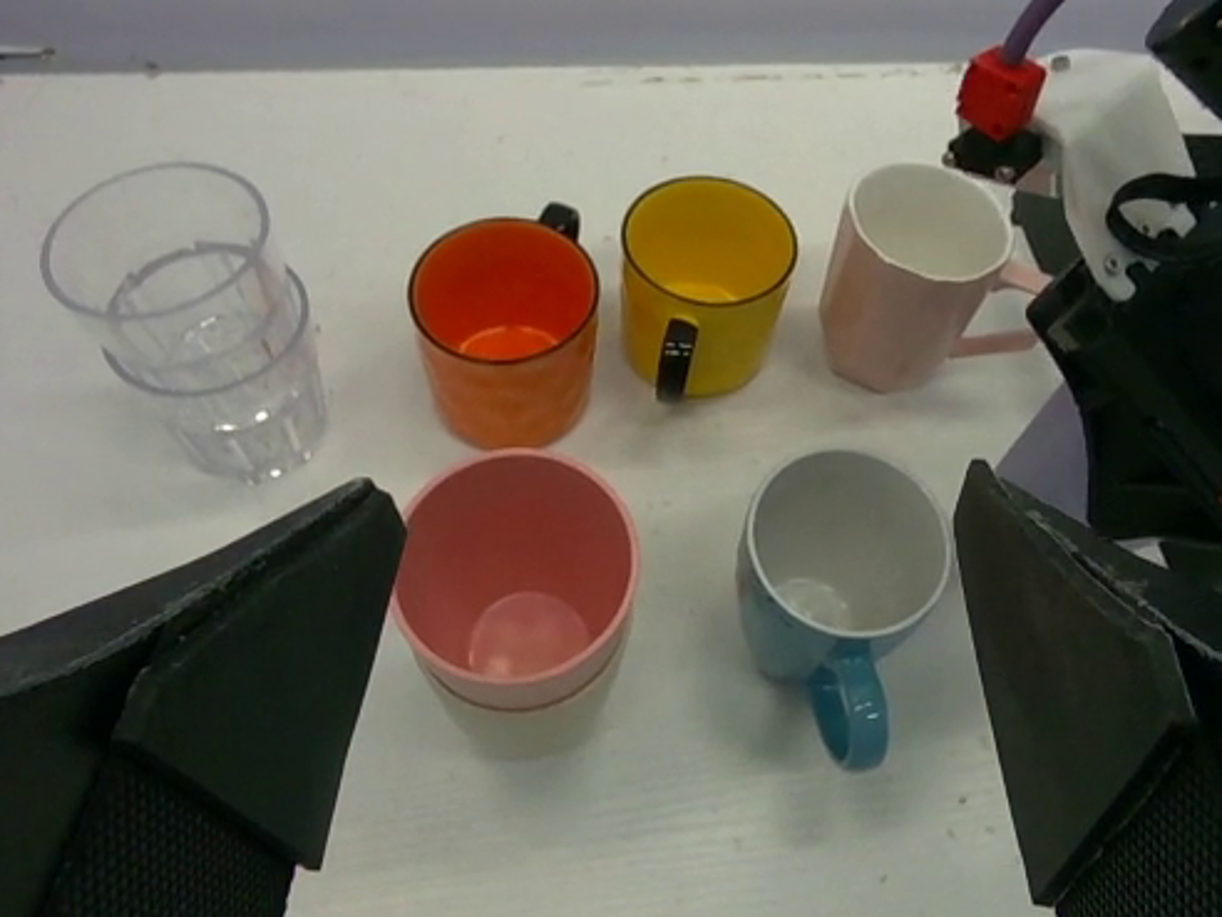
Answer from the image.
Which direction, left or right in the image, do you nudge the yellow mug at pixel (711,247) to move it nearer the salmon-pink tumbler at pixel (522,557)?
left

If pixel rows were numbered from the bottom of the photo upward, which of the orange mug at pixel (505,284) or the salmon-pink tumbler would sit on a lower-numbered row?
the salmon-pink tumbler

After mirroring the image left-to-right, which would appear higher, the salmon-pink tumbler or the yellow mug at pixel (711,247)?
the yellow mug

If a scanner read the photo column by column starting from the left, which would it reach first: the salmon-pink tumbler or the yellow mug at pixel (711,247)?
the salmon-pink tumbler

